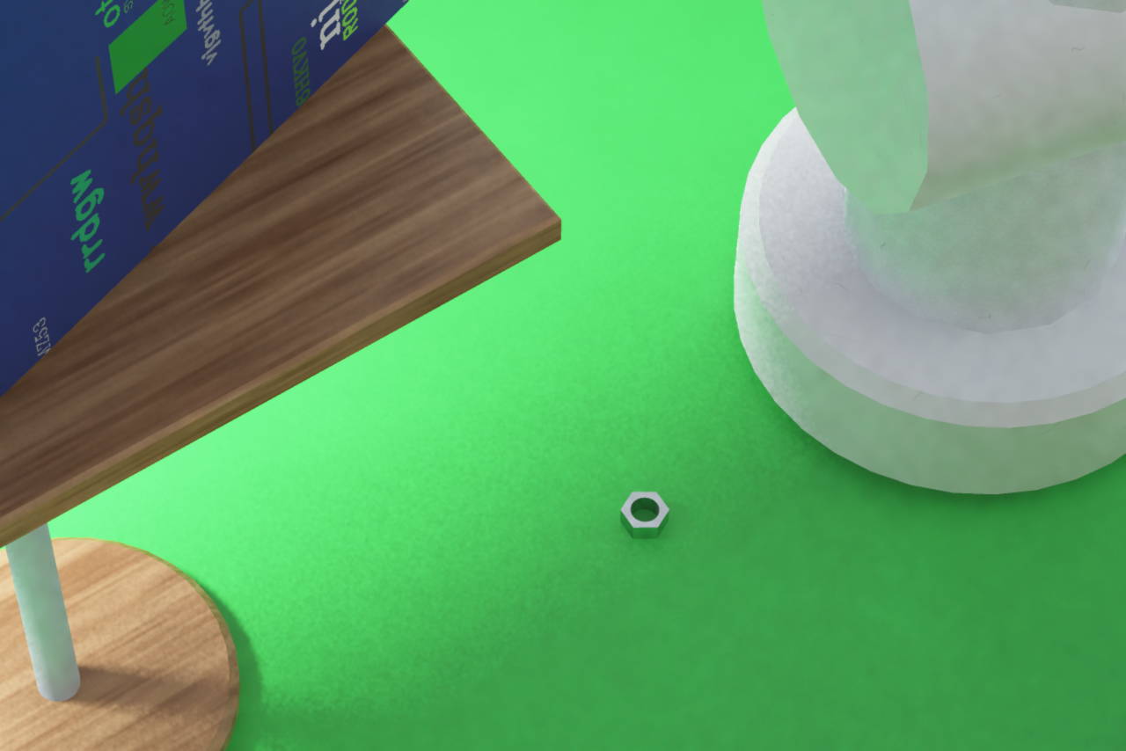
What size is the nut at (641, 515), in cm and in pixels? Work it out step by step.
True size ≈ 1.1 cm
Edge pixels: (620, 515), (668, 515)
Size in the image = 668 - 620 = 48 px
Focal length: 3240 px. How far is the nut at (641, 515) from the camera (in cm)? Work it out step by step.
Depth = focal length × true size / size in the image = 3240 × 1.1 / 48 = 74.3 cm
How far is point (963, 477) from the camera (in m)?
0.74
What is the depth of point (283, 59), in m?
0.58
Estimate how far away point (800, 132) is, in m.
0.77
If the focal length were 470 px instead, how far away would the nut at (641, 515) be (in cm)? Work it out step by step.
Depth = focal length × true size / size in the image = 470 × 1.1 / 48 = 10.8 cm
